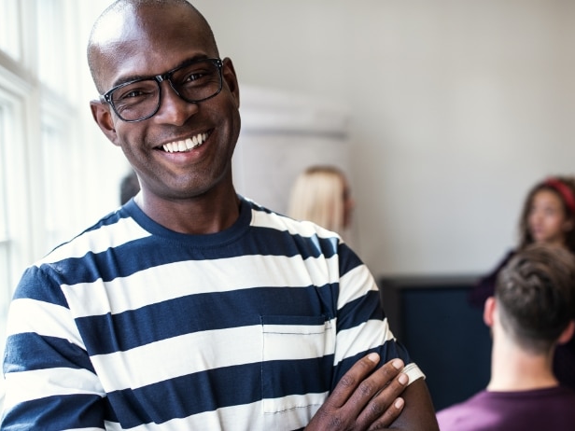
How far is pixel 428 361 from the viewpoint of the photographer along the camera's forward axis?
390cm

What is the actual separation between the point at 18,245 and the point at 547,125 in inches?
133

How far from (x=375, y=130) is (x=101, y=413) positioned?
347 centimetres

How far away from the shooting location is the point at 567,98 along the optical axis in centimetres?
442

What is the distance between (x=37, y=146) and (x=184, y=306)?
4.43 feet

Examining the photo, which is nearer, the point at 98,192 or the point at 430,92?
the point at 98,192

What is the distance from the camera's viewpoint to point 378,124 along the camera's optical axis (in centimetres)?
430

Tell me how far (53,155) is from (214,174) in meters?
1.98

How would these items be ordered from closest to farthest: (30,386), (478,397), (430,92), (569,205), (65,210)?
1. (30,386)
2. (478,397)
3. (65,210)
4. (569,205)
5. (430,92)

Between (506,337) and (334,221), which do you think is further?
(334,221)

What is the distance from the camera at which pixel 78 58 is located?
3.00m

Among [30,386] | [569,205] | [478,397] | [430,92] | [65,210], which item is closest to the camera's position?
[30,386]

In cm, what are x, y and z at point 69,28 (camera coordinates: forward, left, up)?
(288, 87, 75)

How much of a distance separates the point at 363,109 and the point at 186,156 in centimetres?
330

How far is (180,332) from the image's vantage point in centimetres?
106

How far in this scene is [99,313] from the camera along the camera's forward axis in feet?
3.42

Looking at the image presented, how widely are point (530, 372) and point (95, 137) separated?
2145 mm

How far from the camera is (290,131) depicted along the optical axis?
10.9 feet

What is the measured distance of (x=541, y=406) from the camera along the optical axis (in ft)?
6.04

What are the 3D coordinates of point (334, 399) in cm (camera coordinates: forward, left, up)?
(112, -7, -29)

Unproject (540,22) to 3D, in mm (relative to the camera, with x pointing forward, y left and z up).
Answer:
(4363, -1578, 1201)

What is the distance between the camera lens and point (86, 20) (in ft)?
9.66

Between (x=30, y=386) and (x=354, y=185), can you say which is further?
(x=354, y=185)
